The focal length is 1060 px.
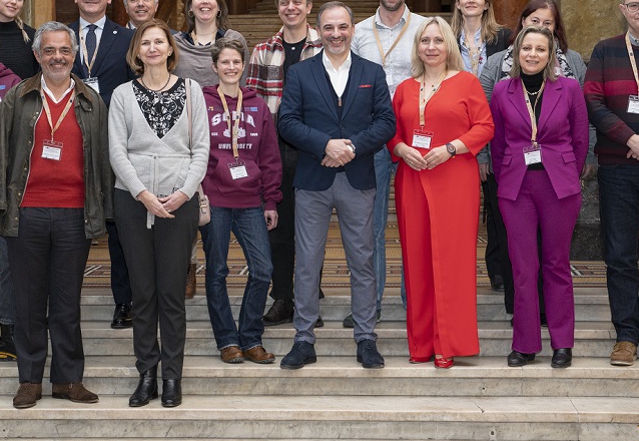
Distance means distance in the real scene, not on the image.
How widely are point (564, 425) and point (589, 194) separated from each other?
2.63m

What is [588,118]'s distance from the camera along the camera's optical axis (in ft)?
16.4

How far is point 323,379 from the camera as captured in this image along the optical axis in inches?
192

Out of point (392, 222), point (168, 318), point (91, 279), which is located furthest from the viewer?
point (392, 222)

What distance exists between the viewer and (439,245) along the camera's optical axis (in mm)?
4861

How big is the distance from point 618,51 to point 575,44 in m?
2.15

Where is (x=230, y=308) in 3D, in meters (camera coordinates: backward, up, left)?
(-5.22, -0.43, 0.44)

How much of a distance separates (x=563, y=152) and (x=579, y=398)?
3.63 feet

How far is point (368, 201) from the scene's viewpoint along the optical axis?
4881mm

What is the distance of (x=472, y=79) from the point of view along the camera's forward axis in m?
4.85

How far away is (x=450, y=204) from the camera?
16.0 feet

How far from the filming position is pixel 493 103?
4978 millimetres

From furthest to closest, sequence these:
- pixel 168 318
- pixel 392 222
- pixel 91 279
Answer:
pixel 392 222
pixel 91 279
pixel 168 318

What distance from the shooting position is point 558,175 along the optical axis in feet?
15.7

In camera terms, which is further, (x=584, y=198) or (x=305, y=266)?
(x=584, y=198)

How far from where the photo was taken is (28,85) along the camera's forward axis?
15.0ft

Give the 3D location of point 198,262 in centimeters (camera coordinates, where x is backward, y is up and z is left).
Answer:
(-697, -27, 79)

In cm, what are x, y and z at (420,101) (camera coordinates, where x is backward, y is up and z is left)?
(-491, 55, -47)

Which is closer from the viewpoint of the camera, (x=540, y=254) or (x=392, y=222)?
(x=540, y=254)

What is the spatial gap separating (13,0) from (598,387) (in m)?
3.34

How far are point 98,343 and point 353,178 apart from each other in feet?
4.95

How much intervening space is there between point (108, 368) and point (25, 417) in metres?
0.48
